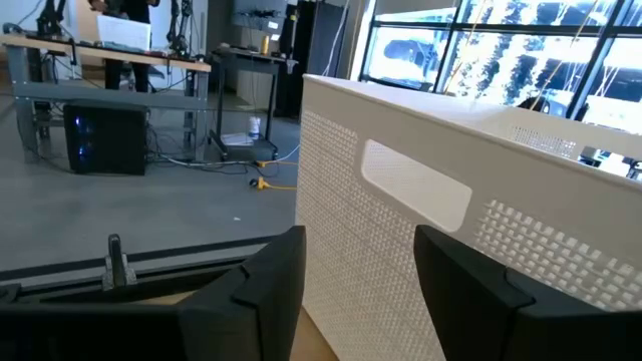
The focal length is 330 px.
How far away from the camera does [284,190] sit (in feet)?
8.79

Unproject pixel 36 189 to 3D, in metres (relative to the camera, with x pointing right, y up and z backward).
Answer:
(-1.742, -0.034, -1.952)

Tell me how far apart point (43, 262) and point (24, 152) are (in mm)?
1423

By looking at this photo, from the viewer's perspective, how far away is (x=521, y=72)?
289.8cm

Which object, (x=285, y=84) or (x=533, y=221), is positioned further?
(x=285, y=84)

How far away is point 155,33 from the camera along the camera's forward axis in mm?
2895

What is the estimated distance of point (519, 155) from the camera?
14.1cm

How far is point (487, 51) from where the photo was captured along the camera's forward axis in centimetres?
314.4

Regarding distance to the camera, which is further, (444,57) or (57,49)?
(444,57)

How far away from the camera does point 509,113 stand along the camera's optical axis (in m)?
0.46

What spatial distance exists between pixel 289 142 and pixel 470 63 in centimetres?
211.8

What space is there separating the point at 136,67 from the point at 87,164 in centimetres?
89.0

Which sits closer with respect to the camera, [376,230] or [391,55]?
[376,230]

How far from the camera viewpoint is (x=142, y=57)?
224.9 centimetres

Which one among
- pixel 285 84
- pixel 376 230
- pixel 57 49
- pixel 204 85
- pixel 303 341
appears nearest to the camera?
pixel 376 230

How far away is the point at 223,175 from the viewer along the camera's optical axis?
2.69m

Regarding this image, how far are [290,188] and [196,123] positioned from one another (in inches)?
41.29

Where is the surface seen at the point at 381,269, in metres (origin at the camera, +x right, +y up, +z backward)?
(0.041, -0.060, -0.226)

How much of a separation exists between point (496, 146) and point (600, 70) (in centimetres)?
311.9

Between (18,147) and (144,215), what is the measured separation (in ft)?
4.47

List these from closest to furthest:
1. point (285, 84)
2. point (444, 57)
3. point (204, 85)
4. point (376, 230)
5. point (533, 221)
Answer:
point (533, 221) → point (376, 230) → point (204, 85) → point (444, 57) → point (285, 84)

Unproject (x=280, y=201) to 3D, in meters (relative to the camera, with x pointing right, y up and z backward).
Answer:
(-0.326, -0.133, -2.468)

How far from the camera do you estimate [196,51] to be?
10.262 ft
